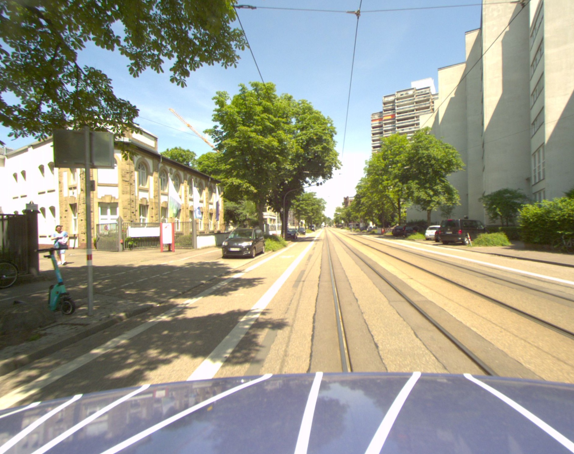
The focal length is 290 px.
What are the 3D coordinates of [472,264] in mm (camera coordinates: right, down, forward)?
(7248, 1474, 10425)

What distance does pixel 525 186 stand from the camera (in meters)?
26.5

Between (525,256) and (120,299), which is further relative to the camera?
(525,256)

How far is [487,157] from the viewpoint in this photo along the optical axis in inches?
1116

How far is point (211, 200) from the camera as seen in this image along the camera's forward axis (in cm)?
3964

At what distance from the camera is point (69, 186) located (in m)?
23.7

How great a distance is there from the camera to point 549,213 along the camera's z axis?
13151 mm

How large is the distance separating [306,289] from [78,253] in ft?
60.4

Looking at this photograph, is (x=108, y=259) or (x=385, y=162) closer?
(x=108, y=259)

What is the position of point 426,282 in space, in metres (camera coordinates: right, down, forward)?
(3.90, 1.54, 7.60)

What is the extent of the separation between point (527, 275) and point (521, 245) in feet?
40.1

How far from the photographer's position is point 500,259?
12133 mm

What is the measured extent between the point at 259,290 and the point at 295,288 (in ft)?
3.26

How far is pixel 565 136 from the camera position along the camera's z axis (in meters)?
19.7

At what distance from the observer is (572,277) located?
745 cm

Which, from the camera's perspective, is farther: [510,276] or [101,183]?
[101,183]

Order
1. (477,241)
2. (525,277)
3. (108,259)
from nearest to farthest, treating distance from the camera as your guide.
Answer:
1. (525,277)
2. (108,259)
3. (477,241)

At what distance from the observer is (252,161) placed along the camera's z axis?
20752 mm

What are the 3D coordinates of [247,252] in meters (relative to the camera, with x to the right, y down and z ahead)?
(-1.95, 1.33, 15.50)

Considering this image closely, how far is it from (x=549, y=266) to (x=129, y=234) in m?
22.0

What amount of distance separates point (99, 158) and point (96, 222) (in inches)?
764

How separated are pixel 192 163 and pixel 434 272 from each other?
166 feet

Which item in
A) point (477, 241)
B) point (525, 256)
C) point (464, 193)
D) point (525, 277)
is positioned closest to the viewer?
point (525, 277)
